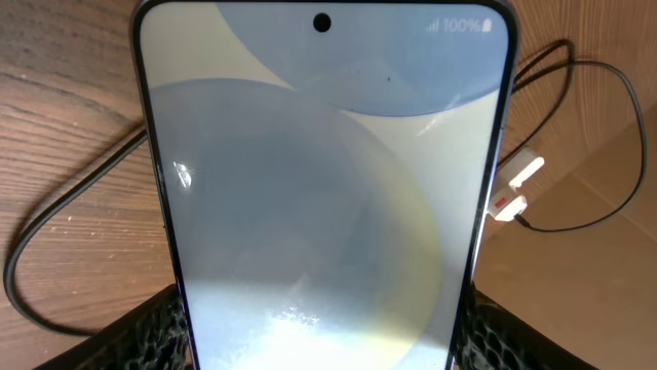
farther of the point at (280, 201) and the point at (553, 120) - The point at (553, 120)
depth at the point at (528, 238) - 82 centimetres
distance from the point at (280, 201) to the point at (18, 333) - 28 centimetres
farther from lens, the point at (354, 237) or the point at (536, 191) - The point at (536, 191)
spatial distance the point at (536, 191) to the point at (94, 248) - 82 centimetres
measured depth of the point at (18, 333) - 23 centimetres
sensor-to-point at (94, 248) distance - 21 centimetres
